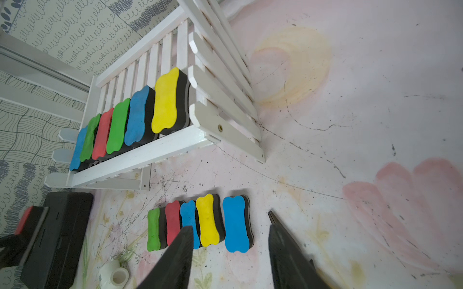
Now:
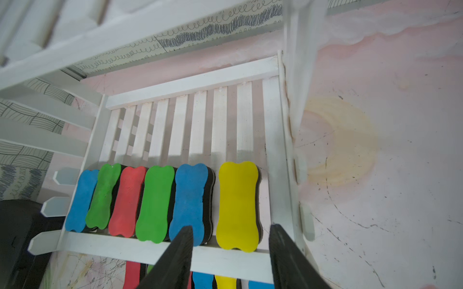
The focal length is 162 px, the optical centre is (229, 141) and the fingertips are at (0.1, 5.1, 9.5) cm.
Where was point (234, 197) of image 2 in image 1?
[162, 96]
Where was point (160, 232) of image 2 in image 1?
[119, 142]
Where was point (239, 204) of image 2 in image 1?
[165, 99]
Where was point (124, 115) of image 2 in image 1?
[108, 87]
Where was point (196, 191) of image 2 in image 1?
[141, 104]
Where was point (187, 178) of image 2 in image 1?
[137, 99]
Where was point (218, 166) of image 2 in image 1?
[156, 83]
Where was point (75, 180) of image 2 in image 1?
[76, 138]
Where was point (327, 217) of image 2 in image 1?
[289, 133]
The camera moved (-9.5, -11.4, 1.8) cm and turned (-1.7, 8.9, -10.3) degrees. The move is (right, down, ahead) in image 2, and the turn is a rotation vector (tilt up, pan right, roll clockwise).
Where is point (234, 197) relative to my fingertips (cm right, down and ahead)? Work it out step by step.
Same point in image 1: (162, 96)
Lens distortion: small
Without the rotation = (162, 96) rotated by (1.7, -8.9, 10.3) degrees = (140, 72)
Disparity in y = 72 − 197 = -125 px
Pixels from centre = 72 − 141 = -69 px
Depth = (focal length × move down − pixels from centre × move ahead) ÷ disparity = (162 × (-11.4) − (-69) × 1.8) ÷ (-125) = (-1846.8 − (-124.2)) ÷ (-125) = -1722.6 ÷ (-125) = 13.8 cm
Right of the camera ≈ 0.5 cm
Down from the camera ≈ 4.4 cm
Offset = (right, down, depth) − fingertips = (0.5, 4.4, 13.8) − (0.1, 5.1, 9.5) = (0.4, -0.7, 4.3) cm
Between the fingers? no
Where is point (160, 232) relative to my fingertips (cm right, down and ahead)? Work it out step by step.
Same point in image 1: (119, 142)
Lens distortion: small
Without the rotation = (119, 142) rotated by (1.7, -8.9, 10.3) degrees = (80, 112)
Disparity in y = 112 − 232 = -120 px
Pixels from centre = 112 − 141 = -29 px
Depth = (focal length × move down − pixels from centre × move ahead) ÷ disparity = (162 × (-11.4) − (-29) × 1.8) ÷ (-120) = (-1846.8 − (-52.2)) ÷ (-120) = -1794.6 ÷ (-120) = 15.0 cm
Right of the camera ≈ -6.4 cm
Down from the camera ≈ 7.9 cm
Offset = (right, down, depth) − fingertips = (-6.4, 7.9, 15.0) − (0.1, 5.1, 9.5) = (-6.5, 2.8, 5.5) cm
Between the fingers? no
